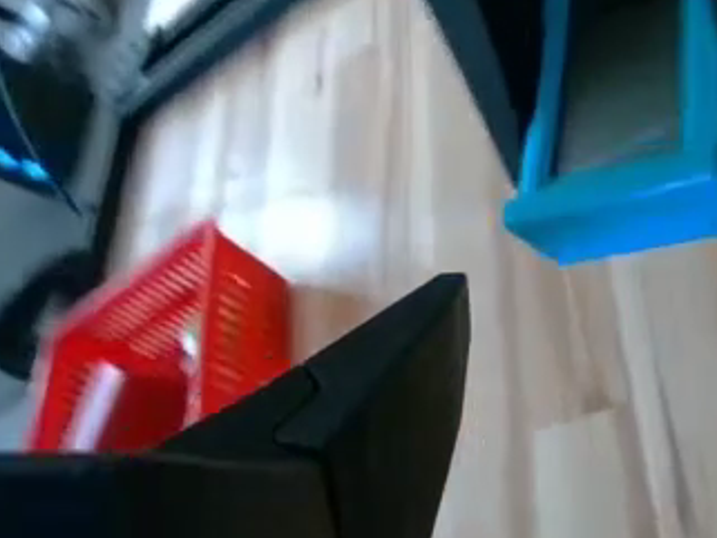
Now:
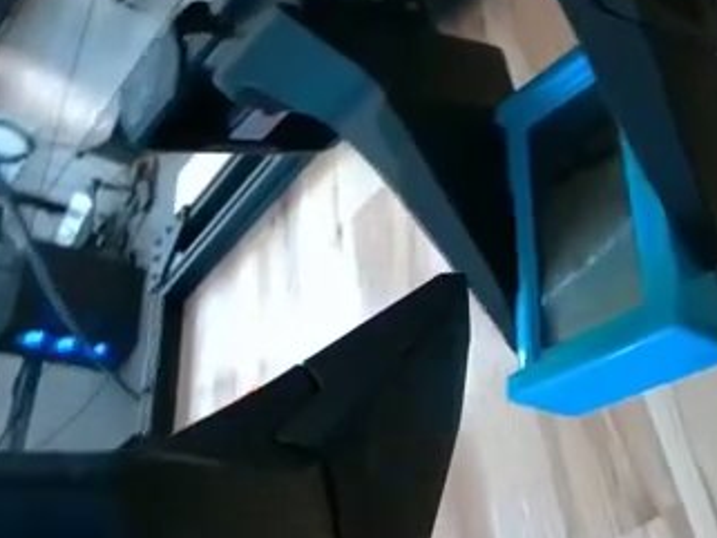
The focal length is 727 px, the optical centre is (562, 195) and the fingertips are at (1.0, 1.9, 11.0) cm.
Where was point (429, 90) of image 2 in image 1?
out of view
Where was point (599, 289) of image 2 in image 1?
[626, 128]
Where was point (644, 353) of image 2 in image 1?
[667, 199]
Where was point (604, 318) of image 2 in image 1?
[628, 156]
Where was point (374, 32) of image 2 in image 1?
out of view
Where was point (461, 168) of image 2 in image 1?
out of view
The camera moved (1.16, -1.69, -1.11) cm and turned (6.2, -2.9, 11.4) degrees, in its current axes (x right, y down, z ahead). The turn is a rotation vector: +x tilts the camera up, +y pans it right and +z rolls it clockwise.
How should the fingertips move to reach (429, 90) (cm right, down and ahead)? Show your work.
In image 1: out of view, so can't triangulate
Estimated depth ≈ 14.2 cm
Right of the camera = (x - centre x) * depth / focal length = (429 - 562) * 14.2 / 727 = -2.6 cm
Down from the camera = (y - centre y) * depth / focal length = (90 - 195) * 14.2 / 727 = -2.1 cm
From the fingertips = (right, down, depth) - fingertips = (-2.6, -2.1, 14.2) - (1.0, 1.9, 11.0) = (-3.6, -4.0, 3.2) cm
Between the fingers? no
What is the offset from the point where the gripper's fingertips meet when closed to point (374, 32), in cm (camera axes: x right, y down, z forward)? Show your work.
In image 1: out of view, so can't triangulate
Estimated depth ≈ 14.3 cm
Right of the camera = (x - centre x) * depth / focal length = (374 - 562) * 14.3 / 727 = -3.7 cm
Down from the camera = (y - centre y) * depth / focal length = (32 - 195) * 14.3 / 727 = -3.2 cm
From the fingertips = (right, down, depth) - fingertips = (-3.7, -3.2, 14.3) - (1.0, 1.9, 11.0) = (-4.7, -5.1, 3.3) cm
Between the fingers? no
